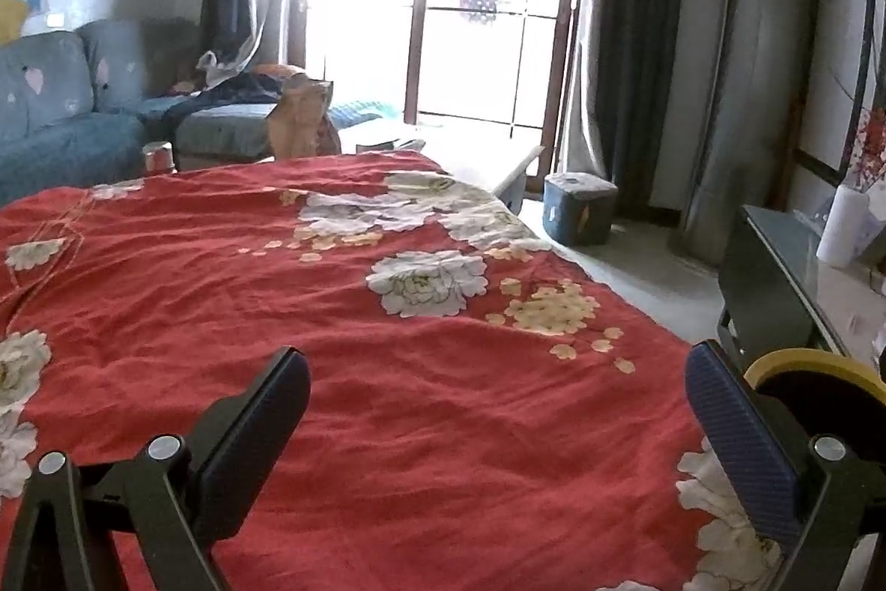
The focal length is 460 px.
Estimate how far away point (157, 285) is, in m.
0.353
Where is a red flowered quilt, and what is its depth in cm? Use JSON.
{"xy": [498, 498], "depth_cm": 22.3}
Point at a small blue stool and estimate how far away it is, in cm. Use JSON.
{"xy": [577, 201], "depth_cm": 189.1}
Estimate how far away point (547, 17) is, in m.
2.283
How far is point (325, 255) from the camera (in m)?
0.453
